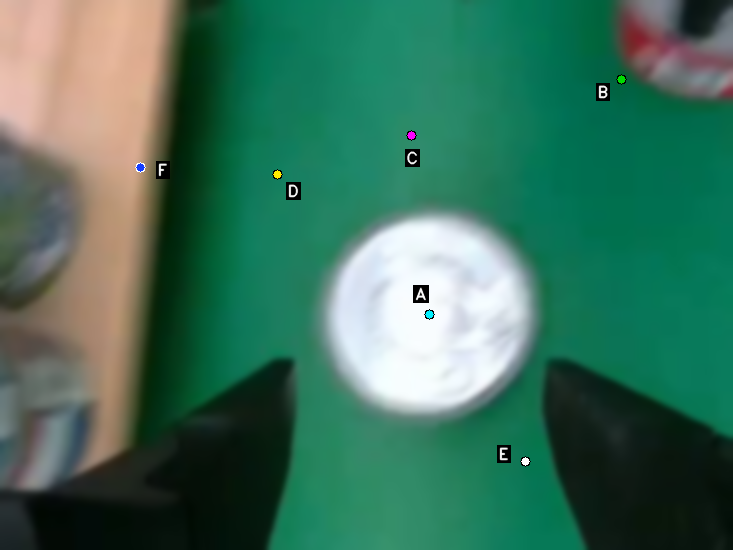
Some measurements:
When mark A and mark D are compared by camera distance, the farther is mark D.
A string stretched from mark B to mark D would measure 0.169 m.
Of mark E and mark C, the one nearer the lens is mark E.
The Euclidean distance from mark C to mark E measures 0.158 m.
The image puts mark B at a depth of 0.257 m.
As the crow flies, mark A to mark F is 0.151 m.
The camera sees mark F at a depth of 0.263 m.
